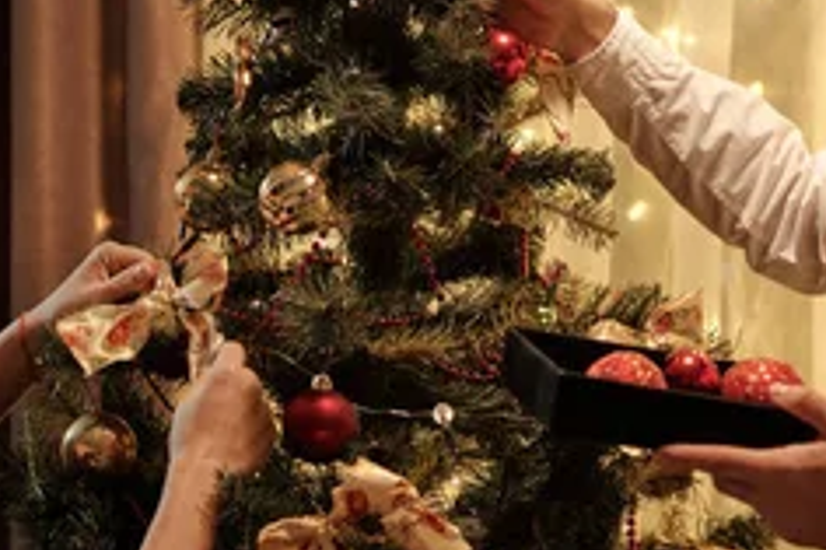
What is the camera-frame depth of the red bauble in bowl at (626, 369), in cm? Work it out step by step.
Edges: (586, 368), (668, 383)
Actual size across the view ≈ 7.3 cm
Size in the image = √((668 - 586)² + (383 - 368)²) = 83 px
Focal length ≈ 1950 px
Depth = focal length · actual size / size in the image = 1950 · 7.3 / 83 = 171.5 cm
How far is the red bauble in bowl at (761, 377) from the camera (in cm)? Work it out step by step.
Edges: (721, 381), (802, 381)
Actual size across the view ≈ 7.4 cm
Size in the image = 802 - 721 = 81 px
Depth = focal length · actual size / size in the image = 1950 · 7.4 / 81 = 178.1 cm
